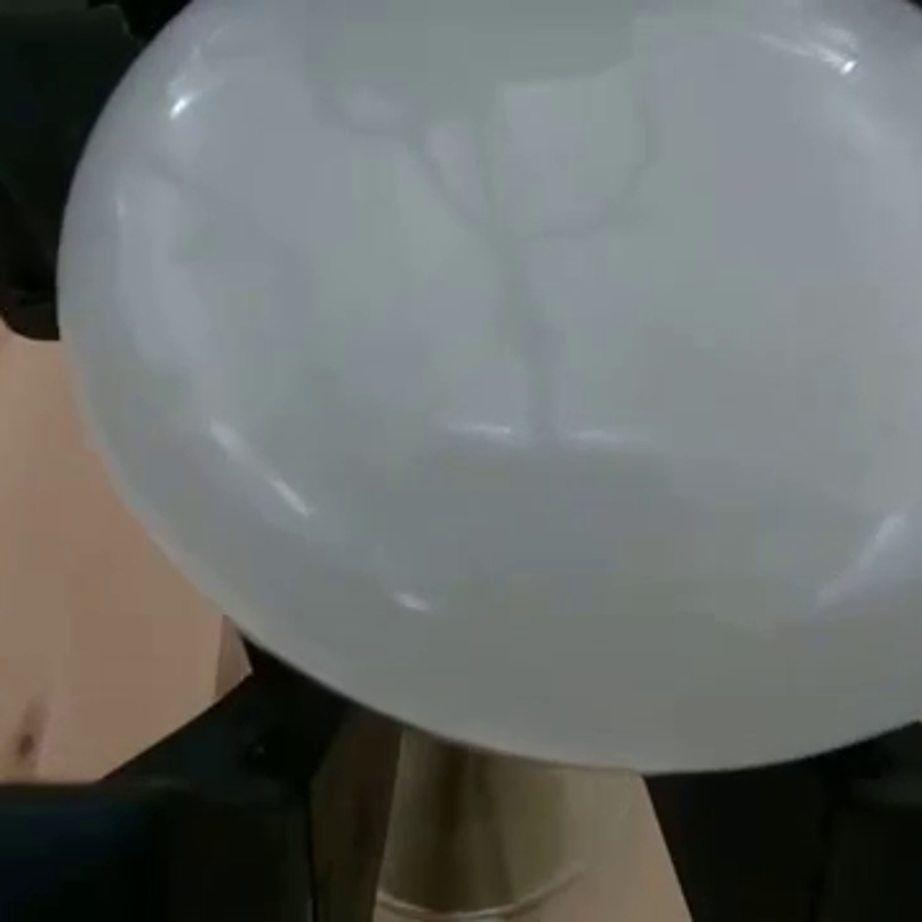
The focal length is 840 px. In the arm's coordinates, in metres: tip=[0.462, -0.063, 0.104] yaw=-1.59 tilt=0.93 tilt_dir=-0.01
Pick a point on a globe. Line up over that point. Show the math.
Globe: pixel (375, 651)
Spot straight below the gripper: (513, 600)
Error right in the picture ≈ -0.014 m
Error up in the picture ≈ -0.021 m
Picture right, in the arm's axes = (cos(yaw), sin(yaw)) = (cos(-1.59), sin(-1.59)) = (-0.019, -1.000)
Picture up, in the arm's axes = (-sin(yaw), cos(yaw)) = (1.000, -0.019)
Move = error right × picture right + error up × picture up = -0.014 × (-0.019, -1.000) + (-0.021) × (1.000, -0.019) = (-0.021, 0.014) m
Goal = tip + move = (0.462, -0.063) + (-0.021, 0.014) = (0.441, -0.049) m
Distance to move = √((-0.021)² + 0.014²) = 0.025 m
Lined up before moving (within 0.02 m)? 0.025 ≥ 0.02, so no
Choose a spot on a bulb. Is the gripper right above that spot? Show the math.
Bulb: pixel (595, 385)
Spot straight below the gripper: (513, 600)
Error right in the picture ≈ 0.003 m
Error up in the picture ≈ -0.004 m
Picture right, in the arm's axes = (cos(yaw), sin(yaw)) = (cos(-1.59), sin(-1.59)) = (-0.019, -1.000)
Picture up, in the arm's axes = (-sin(yaw), cos(yaw)) = (1.000, -0.019)
Move = error right × picture right + error up × picture up = 0.003 × (-0.019, -1.000) + (-0.004) × (1.000, -0.019) = (-0.004, -0.003) m
Goal = tip + move = (0.462, -0.063) + (-0.004, -0.003) = (0.458, -0.066) m
Distance to move = √((-0.004)² + (-0.003)²) = 0.005 m
Lined up (within 0.02 m)? 0.005 < 0.02, so yes
